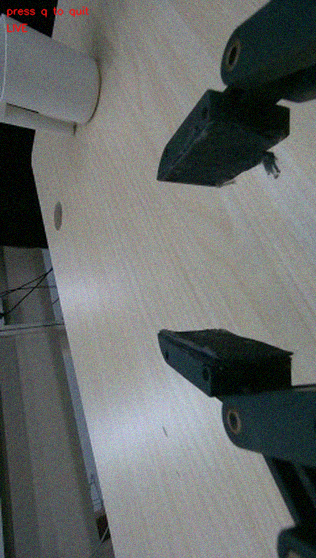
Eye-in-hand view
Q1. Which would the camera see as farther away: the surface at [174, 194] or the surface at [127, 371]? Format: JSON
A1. {"result": "surface at [127, 371]"}

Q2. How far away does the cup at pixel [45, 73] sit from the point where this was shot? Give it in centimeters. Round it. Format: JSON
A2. {"result_cm": 29}

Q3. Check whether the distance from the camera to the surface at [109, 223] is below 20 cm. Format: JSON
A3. {"result": false}

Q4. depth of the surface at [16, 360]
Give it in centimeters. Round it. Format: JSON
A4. {"result_cm": 143}

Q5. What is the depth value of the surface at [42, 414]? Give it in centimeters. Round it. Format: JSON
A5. {"result_cm": 135}

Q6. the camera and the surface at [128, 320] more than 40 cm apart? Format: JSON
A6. {"result": false}

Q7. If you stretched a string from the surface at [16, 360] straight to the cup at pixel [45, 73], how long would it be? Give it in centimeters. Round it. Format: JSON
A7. {"result_cm": 142}

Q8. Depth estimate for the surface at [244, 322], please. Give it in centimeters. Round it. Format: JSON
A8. {"result_cm": 17}

